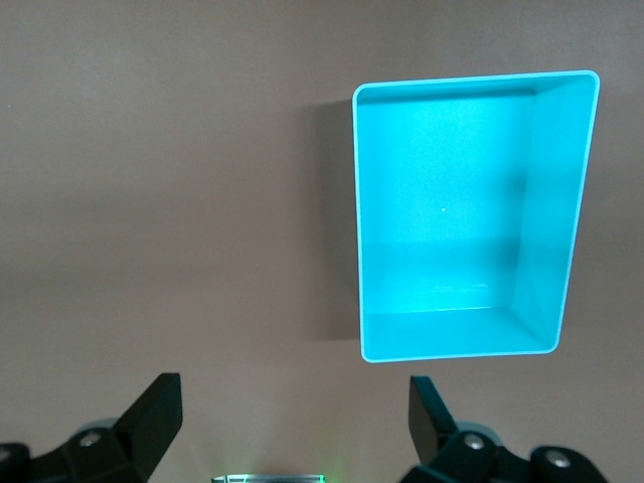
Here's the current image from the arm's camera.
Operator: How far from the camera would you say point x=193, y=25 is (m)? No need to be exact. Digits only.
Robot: 0.44
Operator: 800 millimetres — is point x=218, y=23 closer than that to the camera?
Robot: yes
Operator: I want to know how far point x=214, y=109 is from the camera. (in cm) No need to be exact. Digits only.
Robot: 47
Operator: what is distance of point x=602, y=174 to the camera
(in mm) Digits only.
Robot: 492
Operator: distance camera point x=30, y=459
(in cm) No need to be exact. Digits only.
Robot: 10
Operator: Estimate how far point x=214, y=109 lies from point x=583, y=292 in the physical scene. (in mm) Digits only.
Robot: 553
